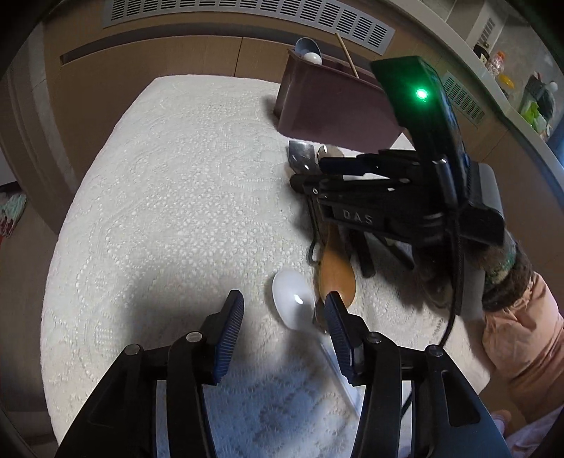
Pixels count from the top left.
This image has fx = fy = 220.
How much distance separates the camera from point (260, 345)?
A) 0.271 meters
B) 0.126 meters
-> B) 0.126 meters
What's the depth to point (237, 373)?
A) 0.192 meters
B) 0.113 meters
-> B) 0.113 meters
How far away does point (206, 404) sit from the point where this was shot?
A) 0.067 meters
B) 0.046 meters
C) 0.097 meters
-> C) 0.097 meters
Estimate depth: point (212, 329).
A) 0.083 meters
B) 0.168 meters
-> A) 0.083 meters
